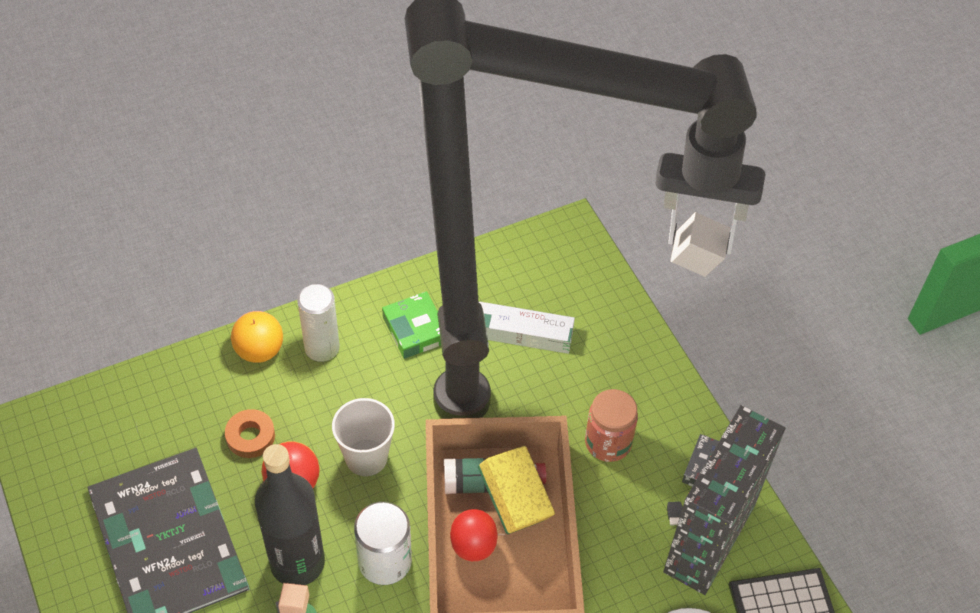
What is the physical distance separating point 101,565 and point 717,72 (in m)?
1.060

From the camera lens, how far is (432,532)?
1.884 metres

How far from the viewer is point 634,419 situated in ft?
6.450

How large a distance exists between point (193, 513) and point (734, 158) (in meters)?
0.897

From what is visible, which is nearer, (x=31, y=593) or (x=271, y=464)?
(x=271, y=464)

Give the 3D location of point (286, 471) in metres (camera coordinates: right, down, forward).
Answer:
(-0.247, 0.200, 1.705)

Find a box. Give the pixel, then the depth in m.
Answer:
[699, 458], 2.017 m

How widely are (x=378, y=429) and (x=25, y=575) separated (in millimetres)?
1002

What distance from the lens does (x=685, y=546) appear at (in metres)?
1.850

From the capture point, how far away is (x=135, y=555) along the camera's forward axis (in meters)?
1.922

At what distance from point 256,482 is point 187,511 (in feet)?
0.340

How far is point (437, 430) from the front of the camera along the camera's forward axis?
78.37 inches

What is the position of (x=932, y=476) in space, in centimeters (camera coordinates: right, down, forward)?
(88.6, 34.1, 280.9)

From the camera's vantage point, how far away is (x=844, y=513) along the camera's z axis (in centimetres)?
275.8

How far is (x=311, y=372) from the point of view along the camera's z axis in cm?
211.1

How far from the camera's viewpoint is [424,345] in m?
2.123

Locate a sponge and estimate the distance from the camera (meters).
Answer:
[516,490], 1.916 meters

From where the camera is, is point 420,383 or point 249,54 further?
point 249,54

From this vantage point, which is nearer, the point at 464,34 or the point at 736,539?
the point at 464,34
